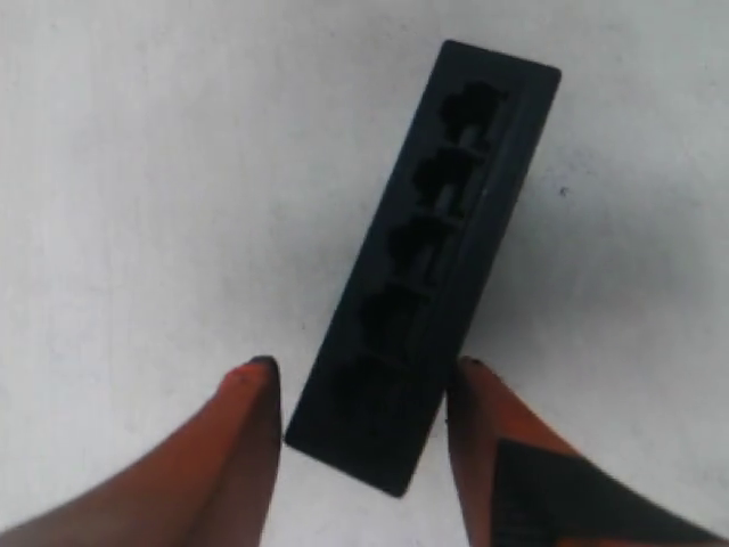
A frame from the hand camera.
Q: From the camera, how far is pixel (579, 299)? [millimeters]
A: 142mm
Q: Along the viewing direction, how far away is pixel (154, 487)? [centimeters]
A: 7.0cm
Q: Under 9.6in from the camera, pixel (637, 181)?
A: yep
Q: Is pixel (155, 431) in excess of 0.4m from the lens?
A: nope
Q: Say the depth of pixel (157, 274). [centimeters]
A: 16.2cm
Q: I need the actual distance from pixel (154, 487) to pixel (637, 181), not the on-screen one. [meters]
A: 0.132m
